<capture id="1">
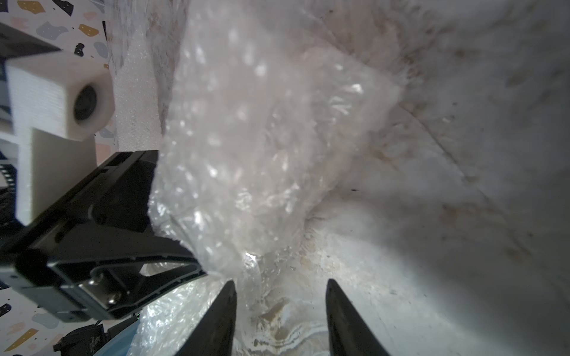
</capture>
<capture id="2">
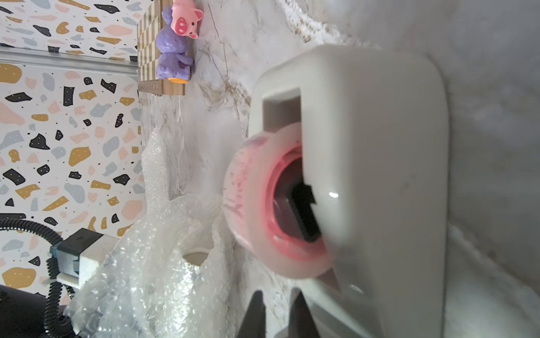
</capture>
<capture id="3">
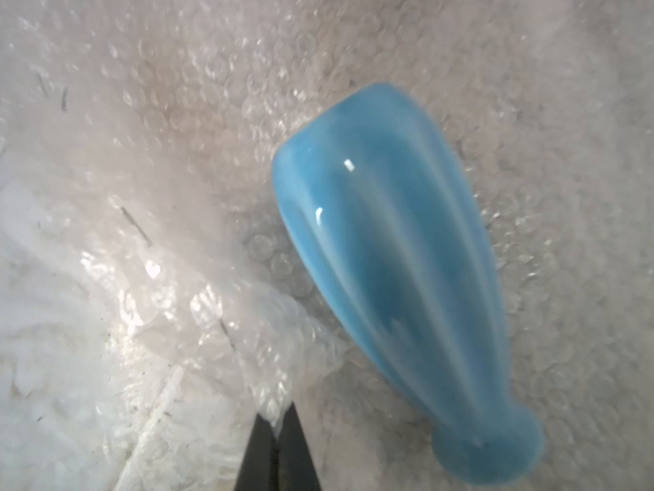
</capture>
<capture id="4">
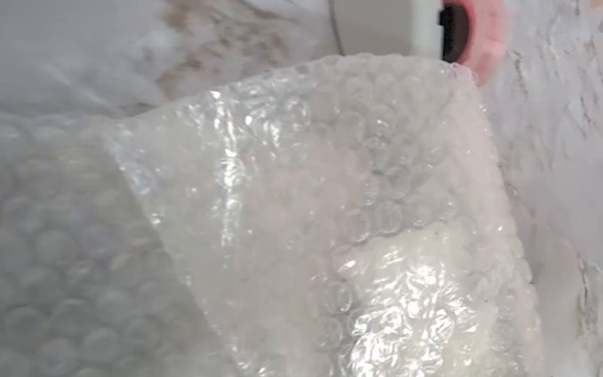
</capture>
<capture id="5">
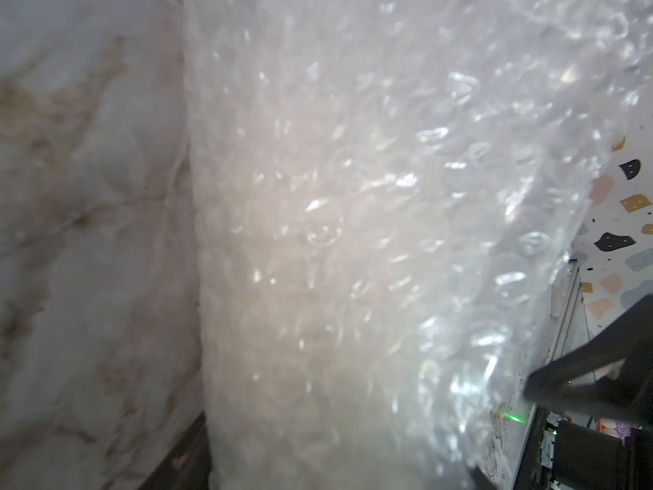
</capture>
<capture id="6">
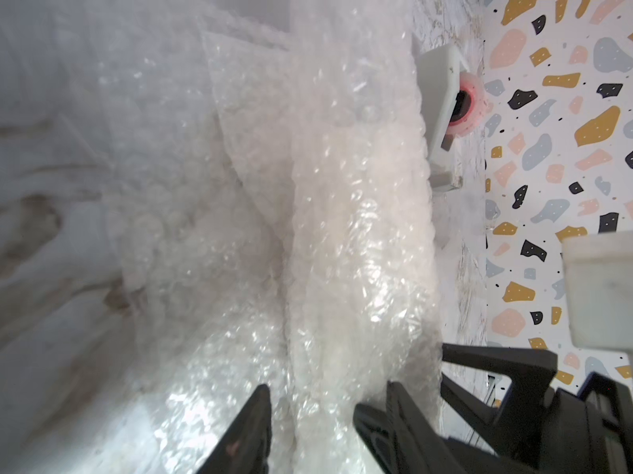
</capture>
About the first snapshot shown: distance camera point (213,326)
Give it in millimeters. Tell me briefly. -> Looks like 67 mm.
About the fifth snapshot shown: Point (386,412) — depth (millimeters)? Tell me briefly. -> Close to 67 mm.
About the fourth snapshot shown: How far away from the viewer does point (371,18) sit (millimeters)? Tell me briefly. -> Somewhere near 215 mm.
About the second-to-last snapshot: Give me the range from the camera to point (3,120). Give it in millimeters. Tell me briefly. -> Roughly 69 mm from the viewpoint.
